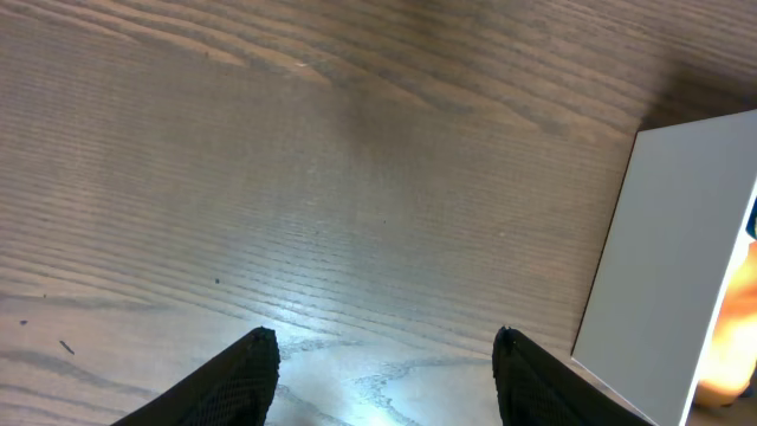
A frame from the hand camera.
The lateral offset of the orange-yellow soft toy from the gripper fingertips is 256 mm to the right.
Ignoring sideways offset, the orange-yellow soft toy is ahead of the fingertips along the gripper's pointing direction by 134 mm.
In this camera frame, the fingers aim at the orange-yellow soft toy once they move down.
